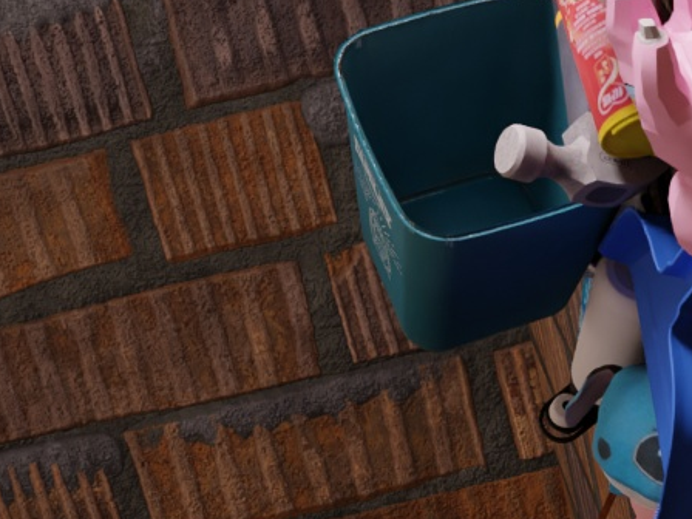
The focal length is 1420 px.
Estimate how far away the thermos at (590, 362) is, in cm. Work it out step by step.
Edge pixels: (620, 264), (558, 443)
True span across the view ≈ 15.7 cm
Span in pixels = √((620 - 558)² + (443 - 264)²) = 189 px
Depth = focal length · true span / span in pixels = 1420 · 15.7 / 189 = 118.0 cm
